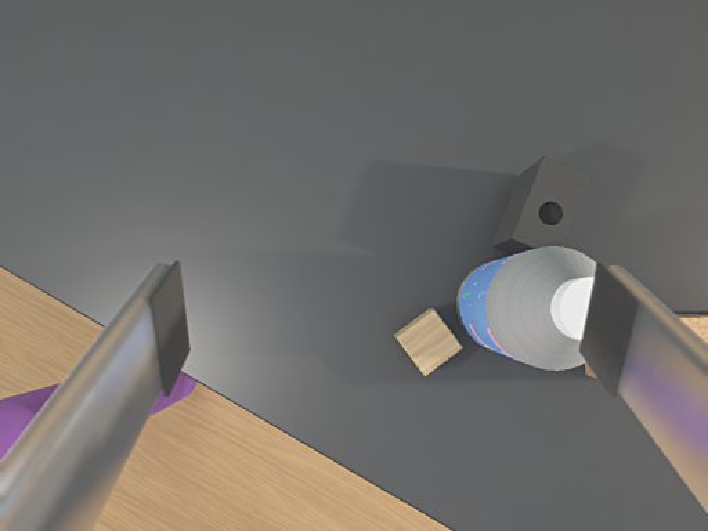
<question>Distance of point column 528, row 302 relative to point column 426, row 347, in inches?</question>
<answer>5</answer>
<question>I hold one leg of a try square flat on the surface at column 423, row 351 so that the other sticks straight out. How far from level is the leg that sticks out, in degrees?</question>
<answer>90</answer>
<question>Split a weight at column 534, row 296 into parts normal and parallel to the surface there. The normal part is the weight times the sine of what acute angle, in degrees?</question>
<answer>32</answer>
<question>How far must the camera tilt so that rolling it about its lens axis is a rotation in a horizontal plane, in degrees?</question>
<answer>4</answer>
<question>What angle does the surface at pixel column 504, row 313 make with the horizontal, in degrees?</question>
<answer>58</answer>
